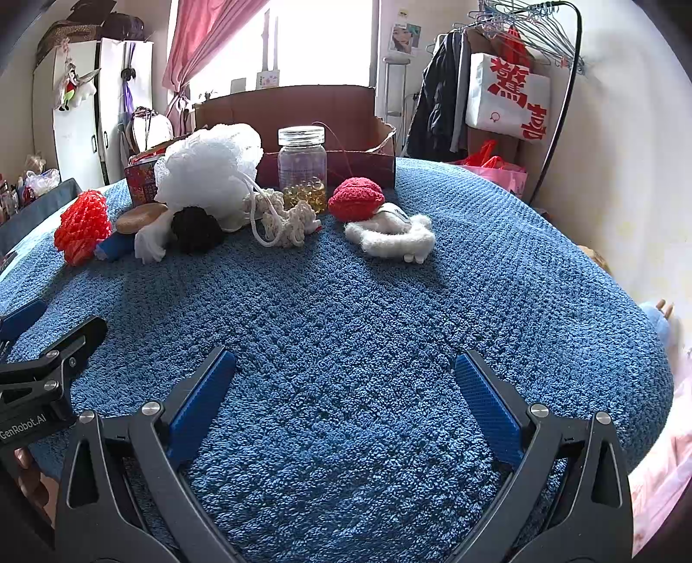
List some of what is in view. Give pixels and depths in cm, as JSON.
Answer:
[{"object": "brown cardboard box", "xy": [303, 113], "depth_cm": 45.3}]

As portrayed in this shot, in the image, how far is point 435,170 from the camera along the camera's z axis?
39.8 cm

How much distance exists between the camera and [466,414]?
84 mm

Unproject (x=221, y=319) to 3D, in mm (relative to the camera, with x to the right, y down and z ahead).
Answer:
(-61, 21, 122)

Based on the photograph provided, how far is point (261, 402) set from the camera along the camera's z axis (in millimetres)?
88

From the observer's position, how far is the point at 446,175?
38.2cm

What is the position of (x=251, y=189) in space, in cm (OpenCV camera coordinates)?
(-7.0, -6.6, 18.7)

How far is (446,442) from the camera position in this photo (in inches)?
2.96

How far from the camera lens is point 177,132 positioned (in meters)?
1.62

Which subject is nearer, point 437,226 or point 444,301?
point 444,301

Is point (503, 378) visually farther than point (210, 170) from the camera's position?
No

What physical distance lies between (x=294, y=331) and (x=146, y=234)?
136mm

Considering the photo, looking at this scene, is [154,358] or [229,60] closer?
[154,358]

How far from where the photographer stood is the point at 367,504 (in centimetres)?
5.8

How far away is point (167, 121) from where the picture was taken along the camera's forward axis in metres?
1.51

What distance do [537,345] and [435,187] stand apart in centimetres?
25.9

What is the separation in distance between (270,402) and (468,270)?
142 mm

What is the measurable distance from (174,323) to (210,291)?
0.097 feet
